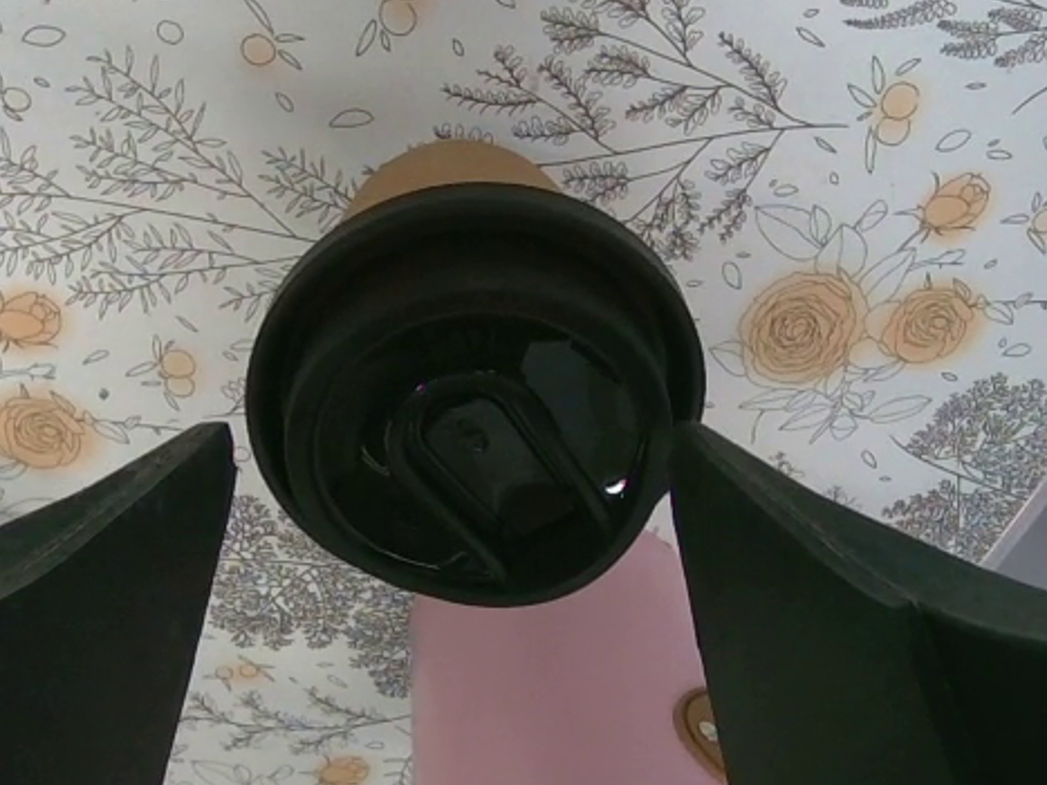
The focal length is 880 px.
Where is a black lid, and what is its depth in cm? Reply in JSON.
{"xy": [478, 368], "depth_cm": 15.4}
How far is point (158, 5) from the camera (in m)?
0.220
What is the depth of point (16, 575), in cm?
8.3
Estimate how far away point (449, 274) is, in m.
0.148
